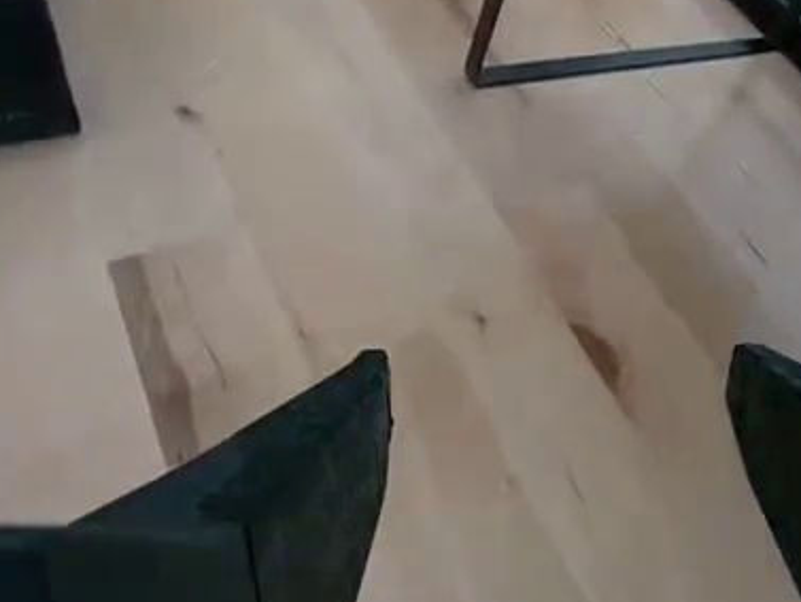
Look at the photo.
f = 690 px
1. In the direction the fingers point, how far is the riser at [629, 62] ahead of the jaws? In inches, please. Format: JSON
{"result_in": 10.6}
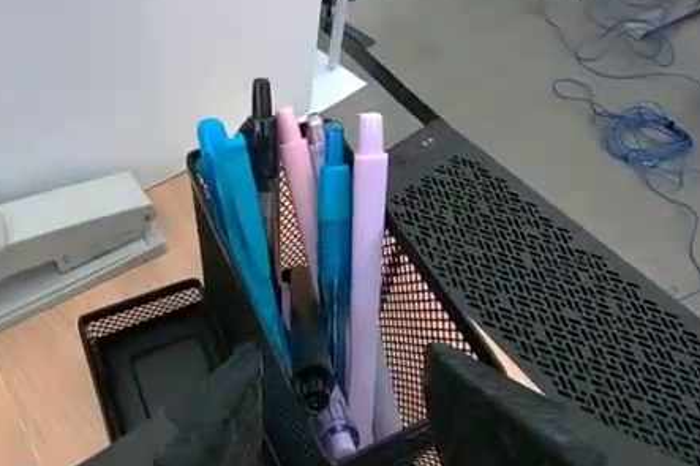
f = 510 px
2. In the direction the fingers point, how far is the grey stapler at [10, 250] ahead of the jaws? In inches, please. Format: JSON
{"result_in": 4.1}
